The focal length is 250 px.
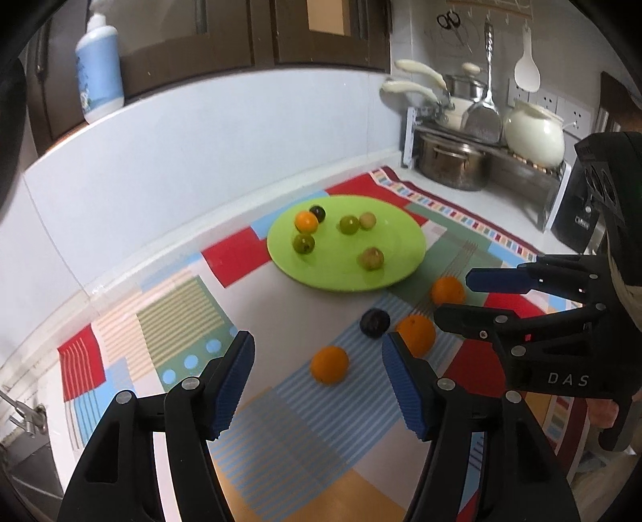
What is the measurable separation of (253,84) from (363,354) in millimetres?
367

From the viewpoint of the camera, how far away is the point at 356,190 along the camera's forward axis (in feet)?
1.49

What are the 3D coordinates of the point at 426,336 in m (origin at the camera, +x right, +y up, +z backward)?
(0.097, -0.058, -0.202)

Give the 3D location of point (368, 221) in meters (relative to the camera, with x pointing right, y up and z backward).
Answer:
(0.074, 0.075, -0.354)

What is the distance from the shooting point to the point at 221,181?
31.8 cm

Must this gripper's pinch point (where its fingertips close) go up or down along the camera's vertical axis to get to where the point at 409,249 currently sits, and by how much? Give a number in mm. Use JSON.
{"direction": "up", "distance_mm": 66}

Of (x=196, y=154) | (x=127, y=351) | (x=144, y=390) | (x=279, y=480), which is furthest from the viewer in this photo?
(x=196, y=154)

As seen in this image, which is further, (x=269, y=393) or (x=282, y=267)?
(x=282, y=267)

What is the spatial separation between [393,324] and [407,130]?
19.26 inches

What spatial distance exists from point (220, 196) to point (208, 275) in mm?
116

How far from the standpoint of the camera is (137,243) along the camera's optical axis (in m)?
0.27

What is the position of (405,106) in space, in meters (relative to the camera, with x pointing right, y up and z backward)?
(0.221, 0.420, -0.492)

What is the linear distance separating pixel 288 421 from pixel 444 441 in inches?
6.57

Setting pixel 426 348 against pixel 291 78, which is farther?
pixel 291 78

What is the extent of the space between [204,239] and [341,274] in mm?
200

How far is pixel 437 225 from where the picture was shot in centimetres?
37.9

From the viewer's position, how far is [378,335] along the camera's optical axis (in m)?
0.23

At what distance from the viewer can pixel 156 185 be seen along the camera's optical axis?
252 mm

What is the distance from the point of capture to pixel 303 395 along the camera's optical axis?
19.9 centimetres

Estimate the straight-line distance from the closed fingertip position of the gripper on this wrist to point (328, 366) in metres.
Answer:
0.08

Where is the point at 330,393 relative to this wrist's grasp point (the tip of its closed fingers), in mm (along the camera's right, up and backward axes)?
(12, -72, -69)

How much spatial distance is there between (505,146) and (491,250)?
0.943 feet

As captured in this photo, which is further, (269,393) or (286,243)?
(286,243)

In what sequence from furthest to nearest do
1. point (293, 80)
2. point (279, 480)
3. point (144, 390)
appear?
point (293, 80) → point (144, 390) → point (279, 480)

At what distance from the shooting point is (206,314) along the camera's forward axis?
269mm

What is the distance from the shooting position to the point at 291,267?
0.29 metres

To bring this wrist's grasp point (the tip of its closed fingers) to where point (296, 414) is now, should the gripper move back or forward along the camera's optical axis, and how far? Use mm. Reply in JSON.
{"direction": "forward", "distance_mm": 55}
